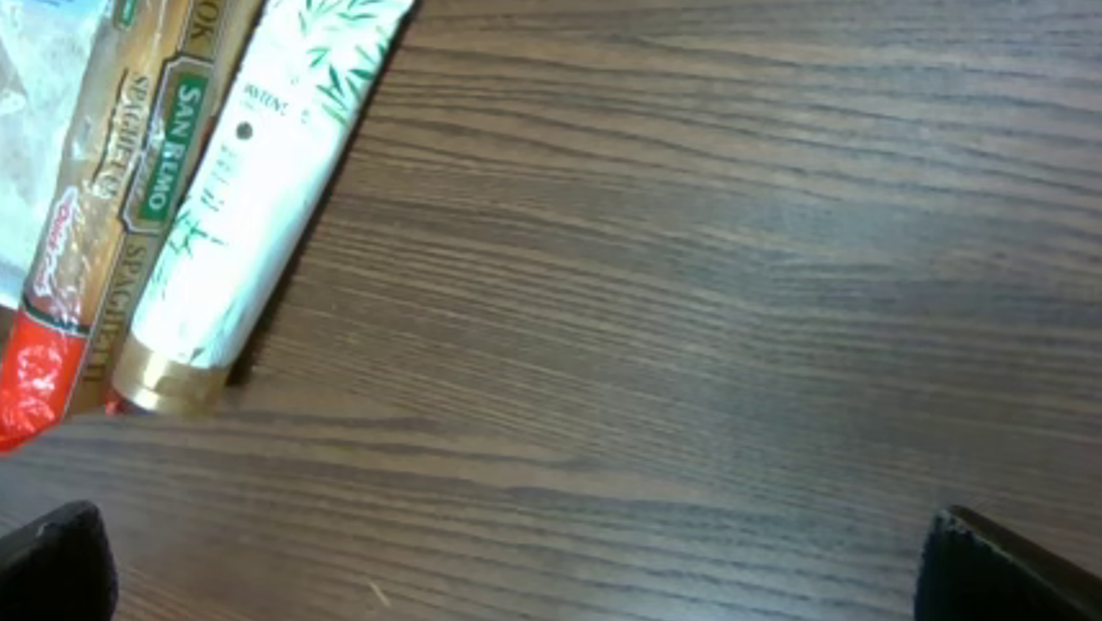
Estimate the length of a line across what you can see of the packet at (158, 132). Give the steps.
True span ≈ 5.3 cm
Edge pixels: (78, 110), (202, 145)
Span in the image = √((202 - 78)² + (145 - 110)²) = 129 px
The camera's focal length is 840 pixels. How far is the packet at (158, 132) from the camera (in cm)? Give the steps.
Depth = focal length · true span / span in the image = 840 · 5.3 / 129 = 34.5 cm
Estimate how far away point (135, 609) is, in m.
0.441
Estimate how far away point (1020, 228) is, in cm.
26.3
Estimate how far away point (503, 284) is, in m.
0.343
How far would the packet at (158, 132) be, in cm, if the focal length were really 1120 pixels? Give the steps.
Depth = focal length · true span / span in the image = 1120 · 5.3 / 129 = 46.0 cm
